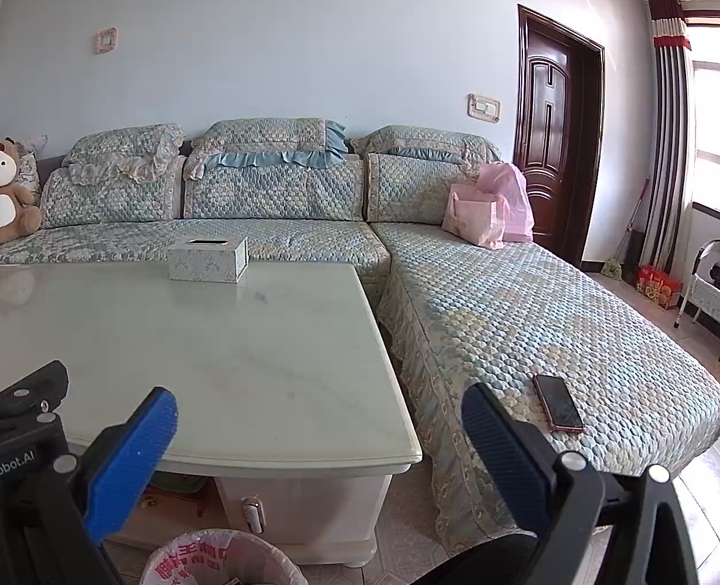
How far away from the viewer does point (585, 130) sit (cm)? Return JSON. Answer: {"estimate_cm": 242}
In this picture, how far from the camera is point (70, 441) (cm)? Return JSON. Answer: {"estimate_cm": 36}
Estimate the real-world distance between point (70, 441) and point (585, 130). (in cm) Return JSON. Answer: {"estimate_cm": 360}
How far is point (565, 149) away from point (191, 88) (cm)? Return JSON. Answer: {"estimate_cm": 292}
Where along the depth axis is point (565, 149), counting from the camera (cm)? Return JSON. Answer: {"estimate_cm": 252}
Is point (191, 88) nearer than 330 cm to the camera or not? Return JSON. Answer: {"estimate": true}
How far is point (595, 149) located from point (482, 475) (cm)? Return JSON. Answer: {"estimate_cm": 305}
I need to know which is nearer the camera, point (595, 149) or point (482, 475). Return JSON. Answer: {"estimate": "point (482, 475)"}
